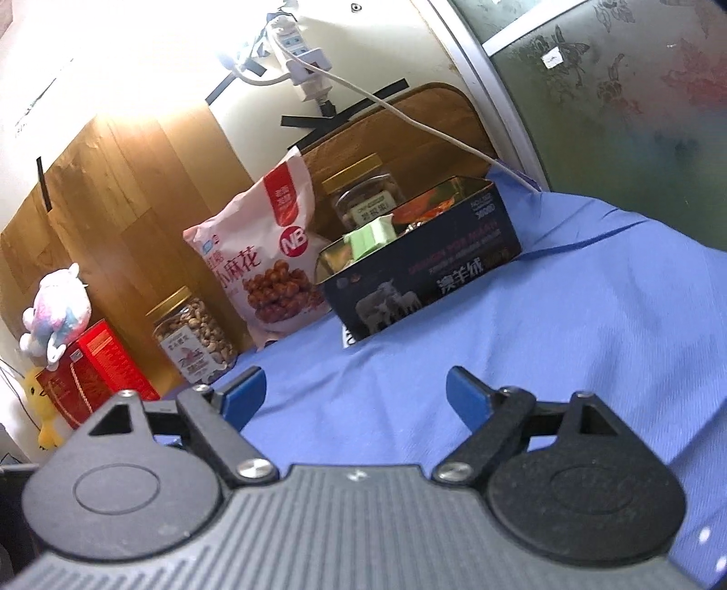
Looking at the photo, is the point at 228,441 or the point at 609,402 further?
the point at 609,402

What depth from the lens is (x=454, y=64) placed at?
0.489 meters

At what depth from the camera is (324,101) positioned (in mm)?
488

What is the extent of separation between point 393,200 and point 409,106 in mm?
192

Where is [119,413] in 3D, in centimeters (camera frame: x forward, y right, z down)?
(6.8, -6.1, 3.2)

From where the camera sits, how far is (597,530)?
3.2 centimetres

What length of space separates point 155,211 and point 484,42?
0.614 meters

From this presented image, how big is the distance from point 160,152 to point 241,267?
262 millimetres

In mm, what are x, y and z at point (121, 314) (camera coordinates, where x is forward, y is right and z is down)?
(556, -459, 49)

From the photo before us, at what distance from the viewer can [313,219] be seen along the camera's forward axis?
0.477 metres

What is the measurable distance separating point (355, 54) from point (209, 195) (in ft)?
1.136

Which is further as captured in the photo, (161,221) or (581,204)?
(161,221)

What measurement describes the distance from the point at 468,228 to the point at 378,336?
0.135m

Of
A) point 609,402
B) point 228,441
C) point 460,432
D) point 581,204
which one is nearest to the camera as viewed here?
point 228,441

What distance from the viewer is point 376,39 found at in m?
0.468

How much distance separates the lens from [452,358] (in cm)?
24.1

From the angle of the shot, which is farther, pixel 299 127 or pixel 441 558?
pixel 299 127

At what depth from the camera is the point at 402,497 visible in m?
0.049

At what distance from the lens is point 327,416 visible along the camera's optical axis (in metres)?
0.261

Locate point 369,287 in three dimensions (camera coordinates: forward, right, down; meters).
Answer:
(0.324, 0.014, -0.002)

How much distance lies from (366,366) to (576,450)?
0.239 metres

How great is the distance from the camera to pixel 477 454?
0.199ft

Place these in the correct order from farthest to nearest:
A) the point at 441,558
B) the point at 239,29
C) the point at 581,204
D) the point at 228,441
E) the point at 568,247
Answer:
the point at 239,29, the point at 581,204, the point at 568,247, the point at 228,441, the point at 441,558
